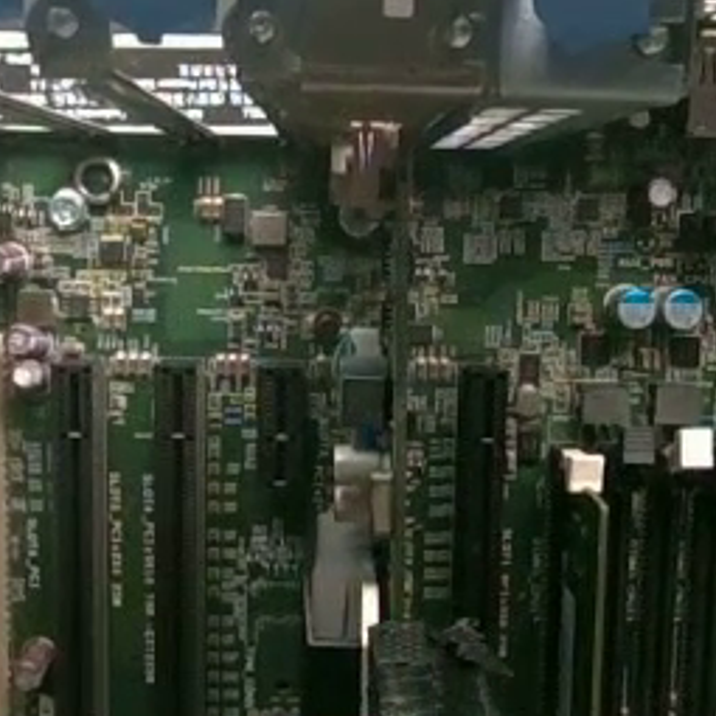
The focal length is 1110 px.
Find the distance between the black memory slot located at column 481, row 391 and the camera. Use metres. 0.224
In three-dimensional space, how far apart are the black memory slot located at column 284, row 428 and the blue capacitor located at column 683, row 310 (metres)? 0.083
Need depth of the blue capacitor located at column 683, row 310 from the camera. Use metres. 0.221
